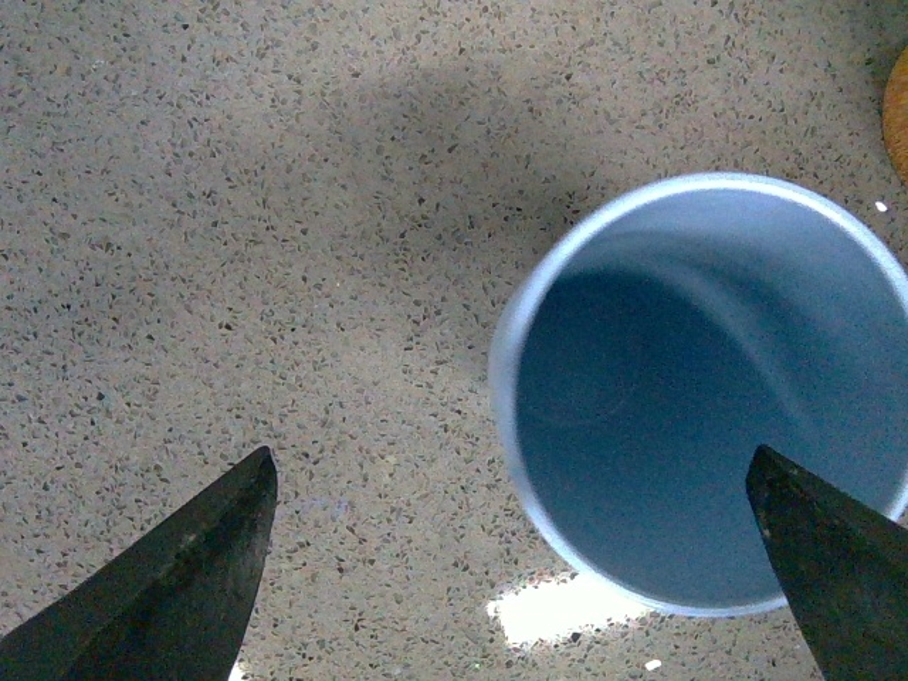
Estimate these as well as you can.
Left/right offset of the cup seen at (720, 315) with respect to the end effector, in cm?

6 centimetres to the right

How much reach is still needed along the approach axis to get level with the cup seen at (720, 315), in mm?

approx. 57 millimetres

